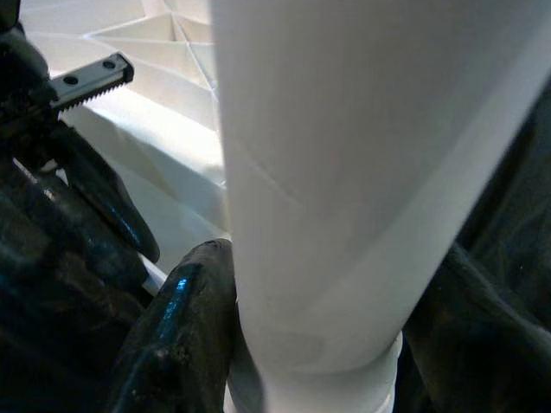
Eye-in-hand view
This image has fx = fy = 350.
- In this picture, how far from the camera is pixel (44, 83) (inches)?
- About 5.8 inches from the camera.
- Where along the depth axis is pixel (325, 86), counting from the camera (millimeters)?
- 55 millimeters.
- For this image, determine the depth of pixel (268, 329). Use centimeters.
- Looks like 6.8 centimeters.
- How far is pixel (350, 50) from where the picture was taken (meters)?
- It's roughly 0.051 meters from the lens.
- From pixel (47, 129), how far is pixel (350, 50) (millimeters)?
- My estimate is 147 millimeters.
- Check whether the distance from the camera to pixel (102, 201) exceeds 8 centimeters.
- Yep.
